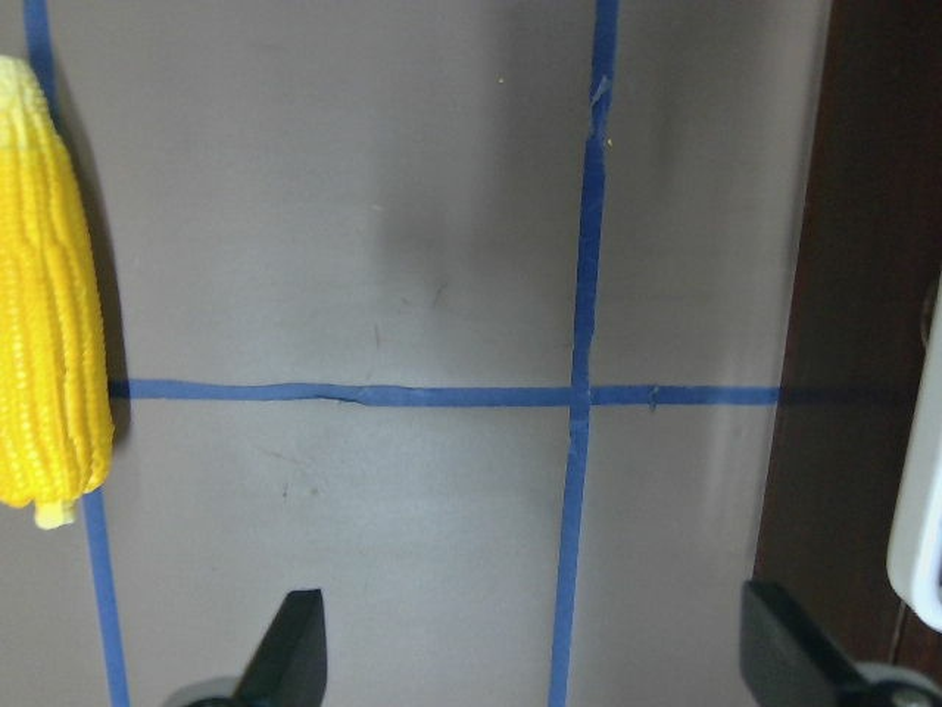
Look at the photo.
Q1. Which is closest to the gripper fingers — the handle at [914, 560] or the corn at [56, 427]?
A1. the handle

